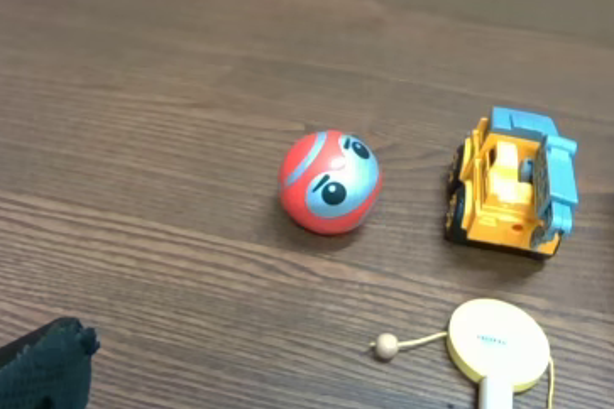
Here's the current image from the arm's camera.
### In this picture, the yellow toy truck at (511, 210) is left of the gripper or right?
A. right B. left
A.

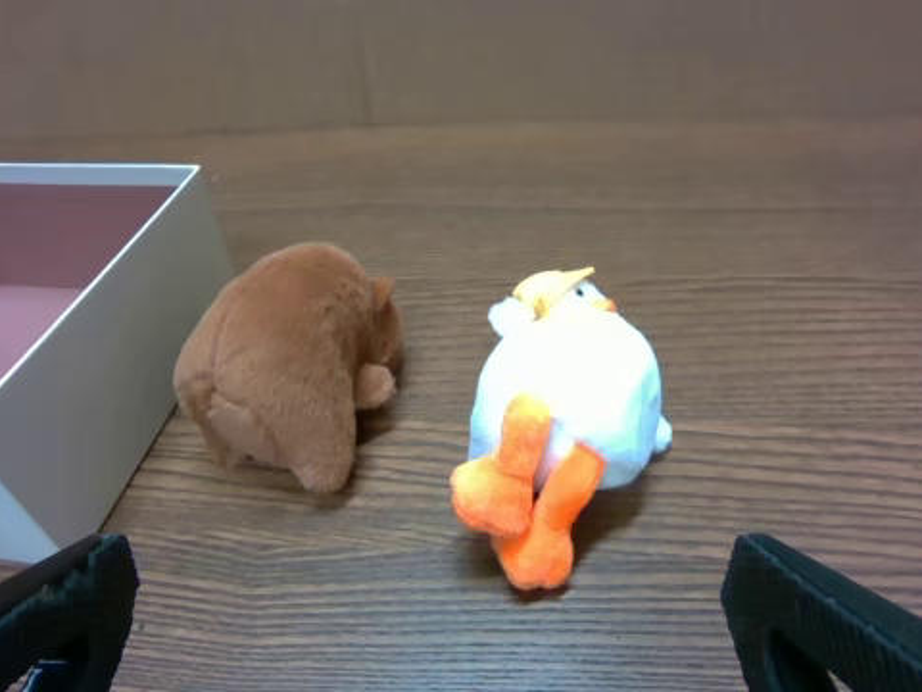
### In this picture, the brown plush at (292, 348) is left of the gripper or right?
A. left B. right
A.

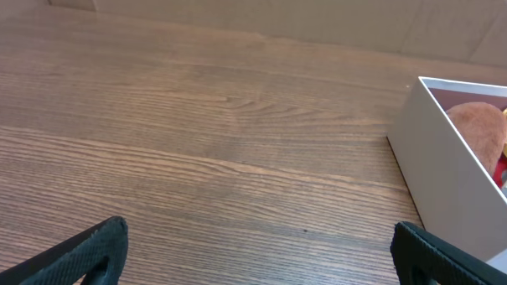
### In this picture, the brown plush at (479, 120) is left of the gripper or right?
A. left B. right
B.

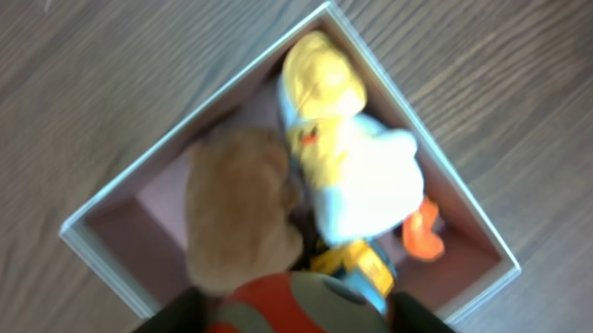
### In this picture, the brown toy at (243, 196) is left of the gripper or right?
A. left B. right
A.

